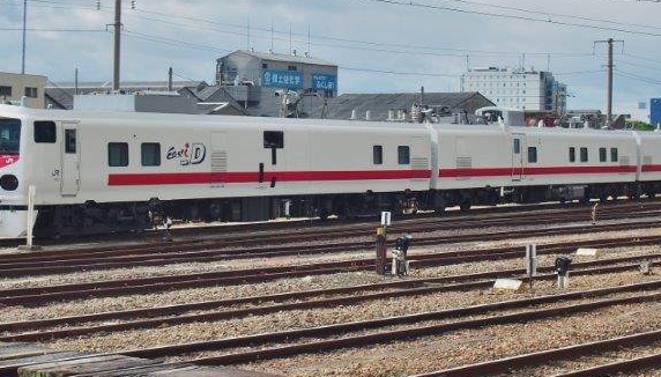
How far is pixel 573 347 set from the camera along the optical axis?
46.0 feet

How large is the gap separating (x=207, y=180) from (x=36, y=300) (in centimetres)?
1432

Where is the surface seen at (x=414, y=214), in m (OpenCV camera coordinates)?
(2.72, 0.84, 41.18)

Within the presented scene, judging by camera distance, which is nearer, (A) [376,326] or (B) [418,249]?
(A) [376,326]

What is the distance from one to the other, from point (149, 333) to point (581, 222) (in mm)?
25177

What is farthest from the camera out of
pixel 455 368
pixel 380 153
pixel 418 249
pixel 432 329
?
pixel 380 153

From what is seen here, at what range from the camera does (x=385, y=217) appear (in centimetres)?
2384

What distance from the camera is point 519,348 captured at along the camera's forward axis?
14.4 m

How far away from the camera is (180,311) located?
1727 centimetres

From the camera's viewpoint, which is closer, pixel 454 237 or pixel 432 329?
pixel 432 329

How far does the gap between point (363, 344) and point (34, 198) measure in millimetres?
14770

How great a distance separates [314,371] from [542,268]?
38.5 ft

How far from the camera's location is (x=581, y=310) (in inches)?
710

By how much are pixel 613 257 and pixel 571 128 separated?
862 inches

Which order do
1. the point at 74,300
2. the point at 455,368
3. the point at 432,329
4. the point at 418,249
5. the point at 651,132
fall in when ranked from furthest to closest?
the point at 651,132 > the point at 418,249 > the point at 74,300 > the point at 432,329 > the point at 455,368

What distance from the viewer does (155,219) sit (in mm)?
34057

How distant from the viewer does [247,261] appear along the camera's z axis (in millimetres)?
24838

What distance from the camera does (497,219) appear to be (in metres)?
38.8

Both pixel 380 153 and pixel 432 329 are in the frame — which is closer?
pixel 432 329

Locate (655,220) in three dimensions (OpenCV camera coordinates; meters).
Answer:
(9.95, 0.97, 38.76)

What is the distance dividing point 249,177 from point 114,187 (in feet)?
15.4

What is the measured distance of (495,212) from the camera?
43.3m

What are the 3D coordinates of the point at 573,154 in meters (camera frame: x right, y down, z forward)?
(9.11, -1.28, 47.52)
